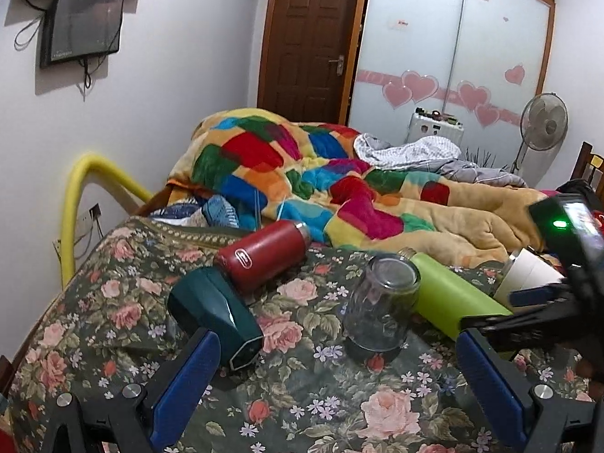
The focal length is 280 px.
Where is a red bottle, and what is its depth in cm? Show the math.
Location: (257, 258)
Edge pixels: (254, 232), (279, 273)
Apparent span = √((279 − 254)² + (273 − 232)²) = 48 px
True span ≈ 5.7 cm
Depth = focal length × true span ÷ apparent span = 280 × 5.7 ÷ 48 = 33.2 cm
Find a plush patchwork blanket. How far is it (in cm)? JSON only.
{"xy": [297, 171], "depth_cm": 80.0}
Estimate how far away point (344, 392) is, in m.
0.240
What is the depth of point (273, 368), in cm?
25.1
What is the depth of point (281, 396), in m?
0.229
